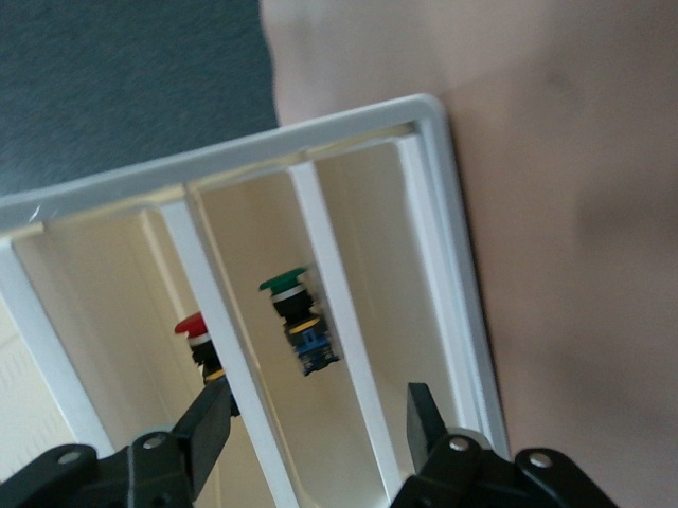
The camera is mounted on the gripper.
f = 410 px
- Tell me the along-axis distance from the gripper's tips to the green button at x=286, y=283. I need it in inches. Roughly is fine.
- 6 inches
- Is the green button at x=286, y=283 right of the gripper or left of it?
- left
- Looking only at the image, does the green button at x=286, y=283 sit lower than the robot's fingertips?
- no
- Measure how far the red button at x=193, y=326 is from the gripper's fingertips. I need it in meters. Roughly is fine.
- 0.16 meters
